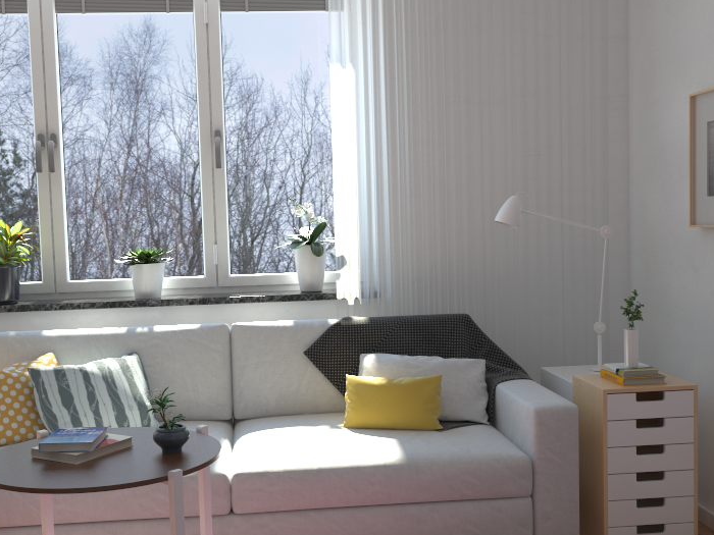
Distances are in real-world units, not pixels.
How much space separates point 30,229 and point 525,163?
2.34 metres

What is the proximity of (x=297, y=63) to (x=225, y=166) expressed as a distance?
1.98ft

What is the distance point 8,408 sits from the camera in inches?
133

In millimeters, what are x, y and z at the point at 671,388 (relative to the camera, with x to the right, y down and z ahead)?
(1115, 431, 3229)

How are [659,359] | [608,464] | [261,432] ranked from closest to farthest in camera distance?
[608,464] → [261,432] → [659,359]

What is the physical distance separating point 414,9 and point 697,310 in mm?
1775

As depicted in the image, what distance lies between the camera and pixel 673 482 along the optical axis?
3.25m

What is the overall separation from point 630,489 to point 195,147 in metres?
2.47

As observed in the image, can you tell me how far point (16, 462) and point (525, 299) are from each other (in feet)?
8.40

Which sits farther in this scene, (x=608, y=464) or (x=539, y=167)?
(x=539, y=167)

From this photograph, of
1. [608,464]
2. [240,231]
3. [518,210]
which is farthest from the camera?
[240,231]

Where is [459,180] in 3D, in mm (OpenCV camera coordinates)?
(468, -396, 4166)

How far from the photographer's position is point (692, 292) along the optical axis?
3747 mm

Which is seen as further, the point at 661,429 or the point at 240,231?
the point at 240,231

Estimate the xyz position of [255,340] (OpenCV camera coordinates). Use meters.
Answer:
(-0.43, 0.31, 3.80)

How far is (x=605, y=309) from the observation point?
14.0 feet

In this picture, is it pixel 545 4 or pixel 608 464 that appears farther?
pixel 545 4

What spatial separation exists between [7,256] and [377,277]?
1.66 metres

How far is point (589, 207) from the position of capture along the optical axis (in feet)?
13.9

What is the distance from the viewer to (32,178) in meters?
4.24

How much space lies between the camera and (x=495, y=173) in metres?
4.19

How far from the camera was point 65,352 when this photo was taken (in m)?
3.69

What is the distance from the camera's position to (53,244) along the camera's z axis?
4.24m
